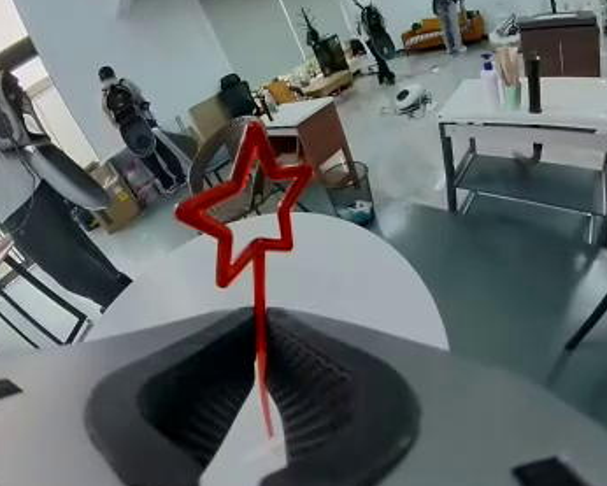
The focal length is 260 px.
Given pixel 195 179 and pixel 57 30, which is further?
pixel 57 30

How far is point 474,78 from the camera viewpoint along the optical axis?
2876 millimetres

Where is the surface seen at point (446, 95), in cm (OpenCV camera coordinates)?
(186.0, -173.5, 280.8)

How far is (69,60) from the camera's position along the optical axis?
211.9 centimetres

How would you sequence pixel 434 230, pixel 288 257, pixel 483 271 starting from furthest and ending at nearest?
pixel 434 230
pixel 483 271
pixel 288 257

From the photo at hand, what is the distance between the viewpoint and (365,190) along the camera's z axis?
4.109 ft

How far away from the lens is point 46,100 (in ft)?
7.399

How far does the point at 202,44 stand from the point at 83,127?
2236 millimetres

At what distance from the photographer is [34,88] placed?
207.4cm

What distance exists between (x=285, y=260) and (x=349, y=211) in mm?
1032

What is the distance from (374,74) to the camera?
4573 mm

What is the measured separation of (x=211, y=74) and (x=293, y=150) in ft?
8.538

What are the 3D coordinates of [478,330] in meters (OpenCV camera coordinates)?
(0.589, 0.315, 0.846)

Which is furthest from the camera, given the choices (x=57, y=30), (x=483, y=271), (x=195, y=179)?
(x=57, y=30)

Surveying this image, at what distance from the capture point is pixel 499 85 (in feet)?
2.251

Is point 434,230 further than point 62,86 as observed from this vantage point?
No

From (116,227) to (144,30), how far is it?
9.397 feet

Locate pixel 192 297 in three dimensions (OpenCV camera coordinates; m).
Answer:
(-0.180, 0.095, 0.419)

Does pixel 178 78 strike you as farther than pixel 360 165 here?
Yes

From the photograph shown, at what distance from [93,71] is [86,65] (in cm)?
12.8

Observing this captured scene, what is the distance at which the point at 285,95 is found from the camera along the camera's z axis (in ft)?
12.130

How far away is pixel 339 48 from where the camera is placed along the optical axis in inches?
164.95

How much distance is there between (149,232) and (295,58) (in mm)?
4203
